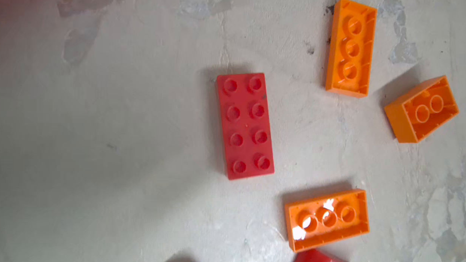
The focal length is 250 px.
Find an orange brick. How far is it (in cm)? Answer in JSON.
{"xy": [355, 16], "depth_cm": 18.6}
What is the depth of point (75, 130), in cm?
15.5
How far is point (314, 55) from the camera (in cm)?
19.1
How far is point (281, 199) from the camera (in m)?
0.188
